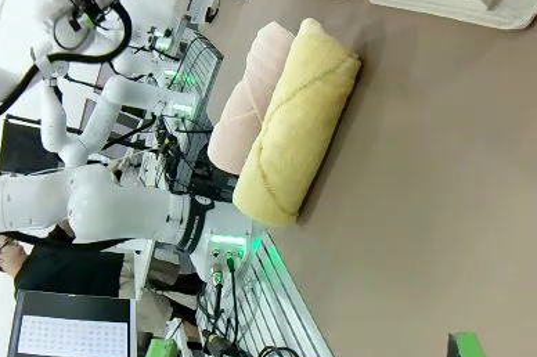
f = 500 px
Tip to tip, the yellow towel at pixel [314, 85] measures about 216 mm.
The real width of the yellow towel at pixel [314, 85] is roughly 72 mm.
